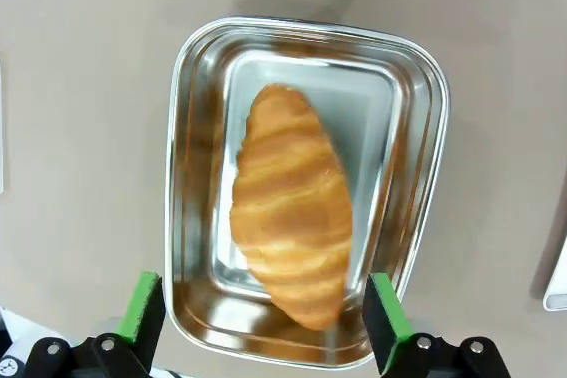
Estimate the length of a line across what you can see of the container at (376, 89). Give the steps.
Physical span ≈ 12.7 cm
Opposite edges: (167, 172), (426, 212)
Span in the image = √((426 - 167)² + (212 - 172)²) = 262 px
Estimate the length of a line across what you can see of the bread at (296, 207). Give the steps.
Physical span ≈ 6.3 cm
Opposite edges: (233, 199), (351, 214)
Span in the image = √((351 - 233)² + (214 - 199)²) = 119 px
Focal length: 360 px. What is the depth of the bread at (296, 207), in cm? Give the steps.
Depth = focal length · physical span / span in the image = 360 · 6.3 / 119 = 19.1 cm
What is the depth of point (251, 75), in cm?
20.2
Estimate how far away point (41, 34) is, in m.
0.221
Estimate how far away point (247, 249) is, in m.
0.191
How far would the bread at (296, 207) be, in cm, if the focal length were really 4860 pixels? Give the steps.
Depth = focal length · physical span / span in the image = 4860 · 6.3 / 119 = 257.3 cm
